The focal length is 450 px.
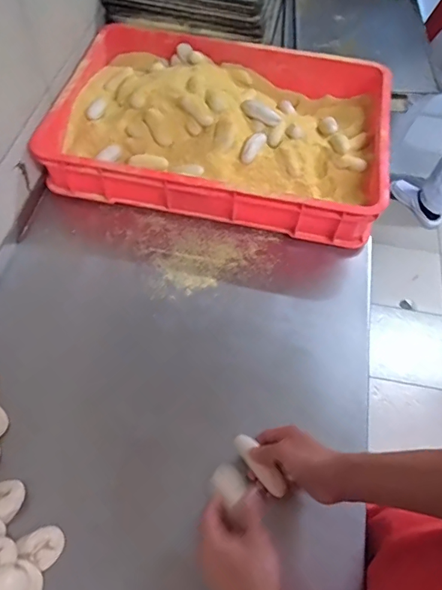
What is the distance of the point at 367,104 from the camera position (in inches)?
36.69

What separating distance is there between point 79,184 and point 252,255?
0.340 meters

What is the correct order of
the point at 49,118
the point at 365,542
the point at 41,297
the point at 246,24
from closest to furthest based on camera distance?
the point at 365,542, the point at 41,297, the point at 49,118, the point at 246,24

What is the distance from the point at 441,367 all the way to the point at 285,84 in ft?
3.770

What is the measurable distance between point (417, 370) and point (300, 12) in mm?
1189

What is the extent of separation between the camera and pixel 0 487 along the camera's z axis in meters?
0.570

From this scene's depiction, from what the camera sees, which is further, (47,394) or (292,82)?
(292,82)

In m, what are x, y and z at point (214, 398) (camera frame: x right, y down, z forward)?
(-0.010, 0.153, 0.668)

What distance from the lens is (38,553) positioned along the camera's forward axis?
0.536 metres

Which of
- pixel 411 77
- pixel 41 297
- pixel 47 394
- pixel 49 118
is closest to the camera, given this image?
pixel 47 394

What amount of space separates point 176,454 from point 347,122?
0.730 metres

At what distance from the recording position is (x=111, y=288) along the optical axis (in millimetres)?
726

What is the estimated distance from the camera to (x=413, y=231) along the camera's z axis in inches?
77.34

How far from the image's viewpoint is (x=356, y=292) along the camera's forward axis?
2.483 ft

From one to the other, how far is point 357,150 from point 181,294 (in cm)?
44.4

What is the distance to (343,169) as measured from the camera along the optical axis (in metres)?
0.831

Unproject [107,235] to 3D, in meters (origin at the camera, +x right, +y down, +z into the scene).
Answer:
(-0.202, -0.106, 0.804)

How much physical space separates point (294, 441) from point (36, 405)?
36.0 centimetres

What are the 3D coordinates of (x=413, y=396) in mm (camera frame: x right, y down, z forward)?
(663, 350, 1557)

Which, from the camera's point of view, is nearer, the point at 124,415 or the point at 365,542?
the point at 365,542

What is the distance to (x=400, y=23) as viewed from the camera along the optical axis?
112.8 cm

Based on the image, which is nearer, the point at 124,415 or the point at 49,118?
the point at 124,415

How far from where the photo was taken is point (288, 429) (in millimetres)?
562
